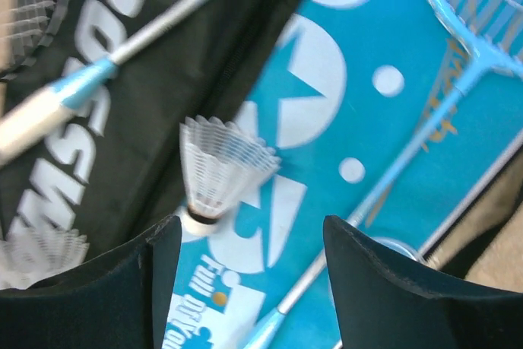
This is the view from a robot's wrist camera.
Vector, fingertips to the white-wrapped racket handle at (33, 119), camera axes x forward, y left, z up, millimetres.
(93, 164, 66)

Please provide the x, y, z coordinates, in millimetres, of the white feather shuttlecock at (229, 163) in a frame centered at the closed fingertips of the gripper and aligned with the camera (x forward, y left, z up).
(50, 14, 30)

